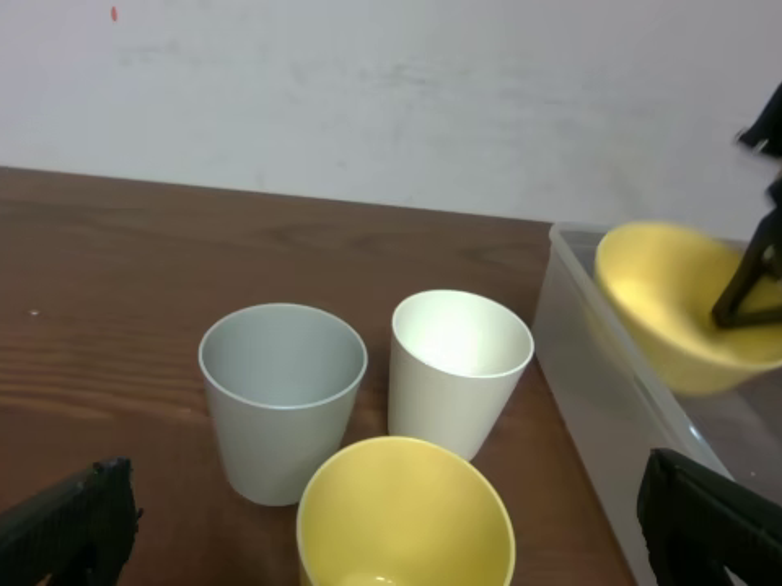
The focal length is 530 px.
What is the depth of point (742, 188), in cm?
60.9
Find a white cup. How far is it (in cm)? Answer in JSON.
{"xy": [461, 339], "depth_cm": 32.1}
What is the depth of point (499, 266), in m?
0.53
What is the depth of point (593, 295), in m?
0.30
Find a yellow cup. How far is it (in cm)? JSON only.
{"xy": [663, 267], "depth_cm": 37.1}
